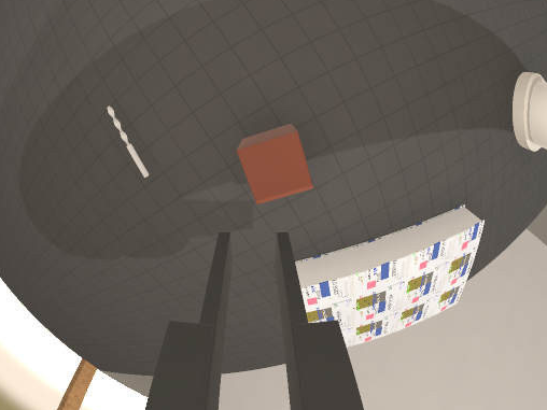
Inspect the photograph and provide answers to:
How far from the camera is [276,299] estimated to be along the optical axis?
8.85 inches

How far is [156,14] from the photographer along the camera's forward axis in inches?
4.11

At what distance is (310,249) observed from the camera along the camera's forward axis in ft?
0.64

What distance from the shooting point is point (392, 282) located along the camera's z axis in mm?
175

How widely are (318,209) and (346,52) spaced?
118 mm

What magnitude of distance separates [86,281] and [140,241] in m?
0.14

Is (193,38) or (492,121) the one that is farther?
(492,121)

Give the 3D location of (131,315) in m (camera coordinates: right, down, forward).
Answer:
(-0.191, 0.158, 0.250)

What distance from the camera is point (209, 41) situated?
0.389ft

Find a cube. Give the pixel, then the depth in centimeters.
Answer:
(275, 164), 12.4 centimeters

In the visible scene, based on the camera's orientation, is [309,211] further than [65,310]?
No

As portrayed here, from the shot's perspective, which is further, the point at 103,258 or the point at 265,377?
the point at 265,377

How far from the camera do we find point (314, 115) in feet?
0.47

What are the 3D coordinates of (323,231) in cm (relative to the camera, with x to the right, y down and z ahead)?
(4.2, 2.2, 18.7)

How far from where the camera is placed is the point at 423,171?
0.540 ft

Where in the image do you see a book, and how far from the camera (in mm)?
(392,277), 172 mm

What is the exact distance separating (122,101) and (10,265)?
48.8cm

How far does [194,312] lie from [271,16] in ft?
0.96

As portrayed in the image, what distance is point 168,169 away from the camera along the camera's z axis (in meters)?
0.16
